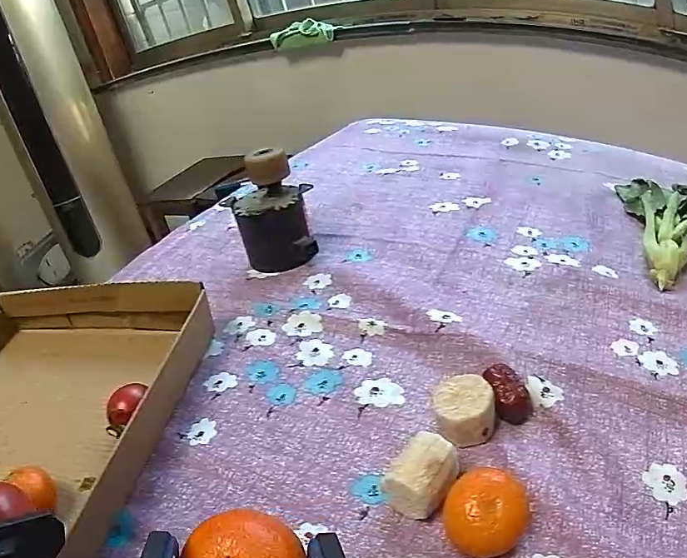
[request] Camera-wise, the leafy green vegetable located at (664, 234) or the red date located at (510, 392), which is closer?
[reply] Weighing the leafy green vegetable located at (664, 234) against the red date located at (510, 392) for camera distance, the nearer is the red date.
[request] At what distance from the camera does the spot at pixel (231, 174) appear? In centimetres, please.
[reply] The spot at pixel (231, 174) lies at roughly 158.6 cm from the camera.
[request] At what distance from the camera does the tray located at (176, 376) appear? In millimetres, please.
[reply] The range from the camera to the tray located at (176, 376) is 283 mm.
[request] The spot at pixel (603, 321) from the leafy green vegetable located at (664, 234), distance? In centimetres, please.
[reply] A straight line from the spot at pixel (603, 321) to the leafy green vegetable located at (664, 234) would be 12.0 cm long.
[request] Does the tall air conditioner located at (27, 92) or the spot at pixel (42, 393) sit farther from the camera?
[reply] Of the tall air conditioner located at (27, 92) and the spot at pixel (42, 393), the camera is farther from the tall air conditioner located at (27, 92).
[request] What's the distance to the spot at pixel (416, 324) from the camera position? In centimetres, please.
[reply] Measured from the camera, the spot at pixel (416, 324) is 31.3 cm away.
